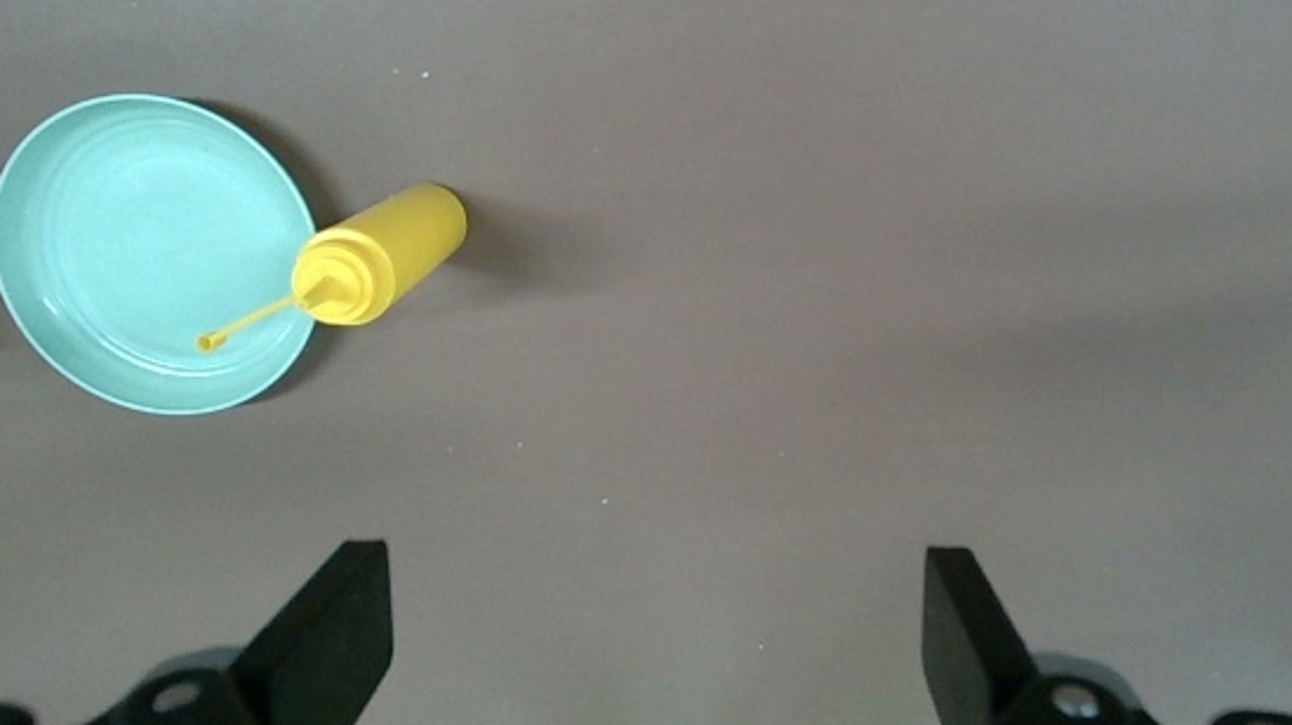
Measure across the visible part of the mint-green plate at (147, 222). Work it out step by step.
True size: about 19.6 cm
Edges: (147, 410), (154, 97)
Size in pixels = sqrt((154 - 147)^2 + (410 - 97)^2) = 313 px
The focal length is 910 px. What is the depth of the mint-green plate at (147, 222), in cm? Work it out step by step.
Distance = focal length * true size / size in pixels = 910 * 19.6 / 313 = 57.0 cm
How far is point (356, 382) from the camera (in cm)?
58.7
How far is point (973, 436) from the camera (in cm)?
59.3
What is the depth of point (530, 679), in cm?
63.6
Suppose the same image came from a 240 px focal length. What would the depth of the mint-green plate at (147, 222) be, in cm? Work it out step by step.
Distance = focal length * true size / size in pixels = 240 * 19.6 / 313 = 15.0 cm
